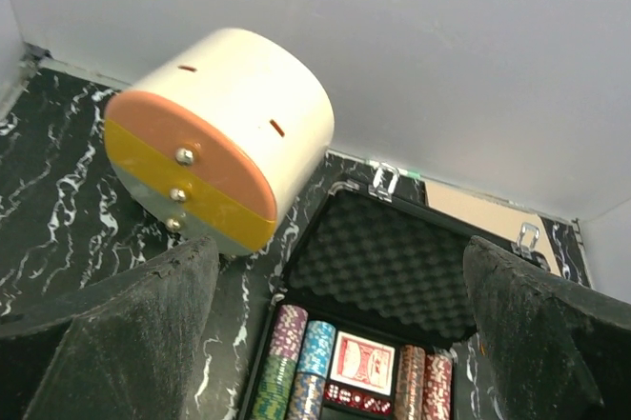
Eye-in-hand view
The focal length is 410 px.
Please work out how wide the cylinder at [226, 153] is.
20.4cm
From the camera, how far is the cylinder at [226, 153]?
40.8cm
